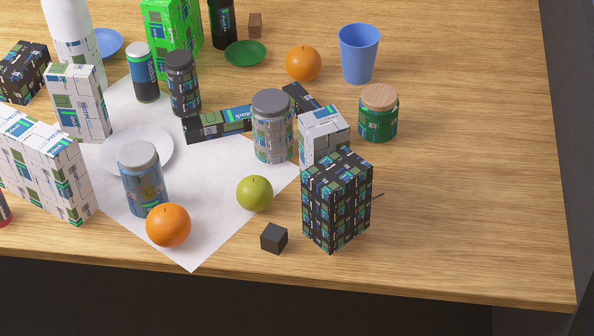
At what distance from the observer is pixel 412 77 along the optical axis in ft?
5.631

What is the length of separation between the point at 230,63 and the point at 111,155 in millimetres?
361

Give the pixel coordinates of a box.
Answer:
[78,101]

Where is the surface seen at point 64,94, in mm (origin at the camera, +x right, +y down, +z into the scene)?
(-454, -143, 1505)

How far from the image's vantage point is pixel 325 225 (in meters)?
1.325

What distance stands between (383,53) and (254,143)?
1.443ft

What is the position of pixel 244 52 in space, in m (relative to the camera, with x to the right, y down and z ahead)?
(-0.121, -0.268, 1.791)

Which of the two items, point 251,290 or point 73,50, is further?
point 251,290

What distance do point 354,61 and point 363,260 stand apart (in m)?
0.483

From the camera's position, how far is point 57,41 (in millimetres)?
1590

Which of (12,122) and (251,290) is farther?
(251,290)

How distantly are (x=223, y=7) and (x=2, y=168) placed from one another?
23.51 inches

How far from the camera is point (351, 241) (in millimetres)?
1395

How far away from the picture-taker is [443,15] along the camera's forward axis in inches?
74.02

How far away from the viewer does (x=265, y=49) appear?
1768 millimetres

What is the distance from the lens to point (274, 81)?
1.720 meters

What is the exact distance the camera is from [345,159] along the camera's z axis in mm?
1316

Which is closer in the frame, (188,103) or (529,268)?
(529,268)
